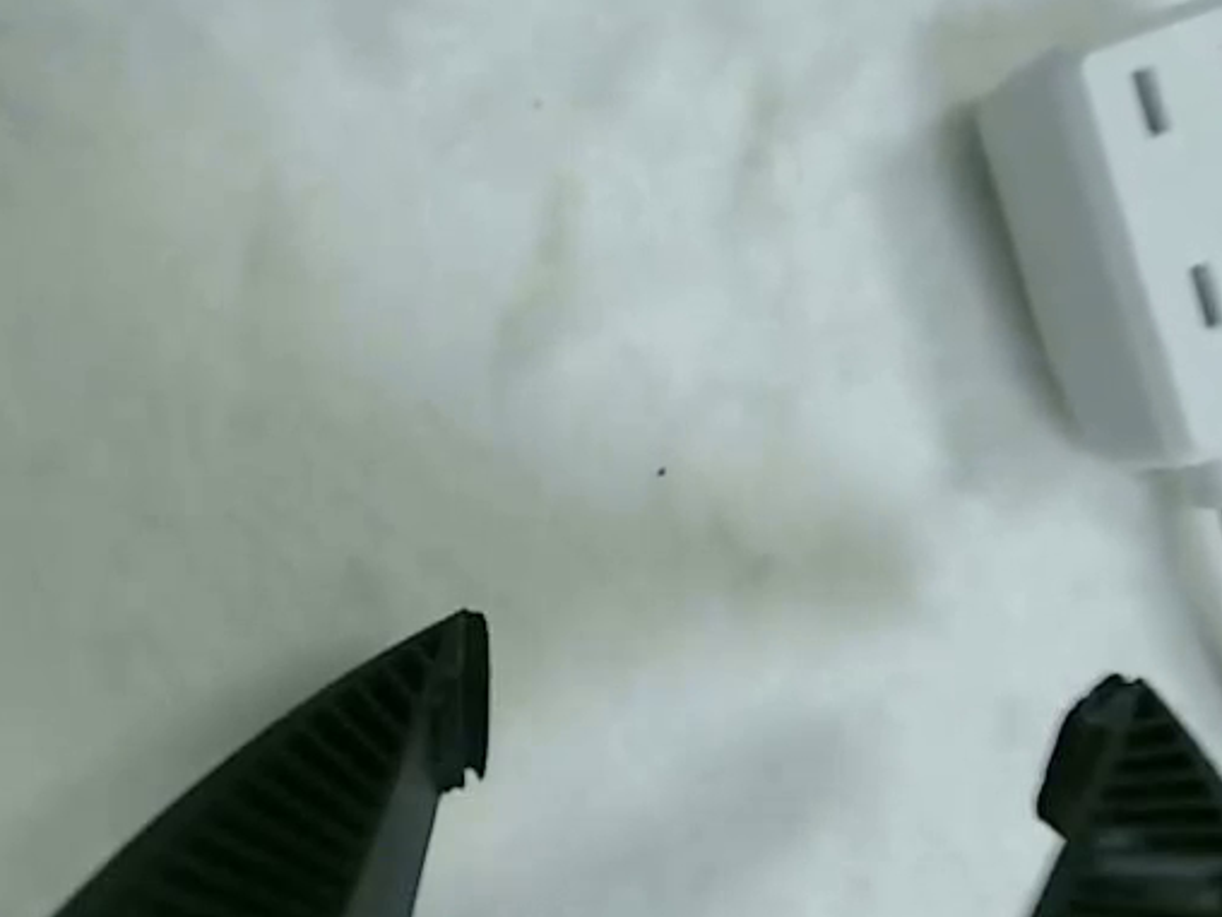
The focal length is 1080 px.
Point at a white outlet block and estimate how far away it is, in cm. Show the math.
Location: (1182, 253)
Edges: (1139, 34), (1139, 460)
Apparent span = 460 - 34 = 426 px
Physical span ≈ 4.8 cm
Distance = focal length × physical span / apparent span = 1080 × 4.8 / 426 = 12.2 cm
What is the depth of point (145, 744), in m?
0.137
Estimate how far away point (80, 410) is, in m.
0.134
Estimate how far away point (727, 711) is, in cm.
14.3
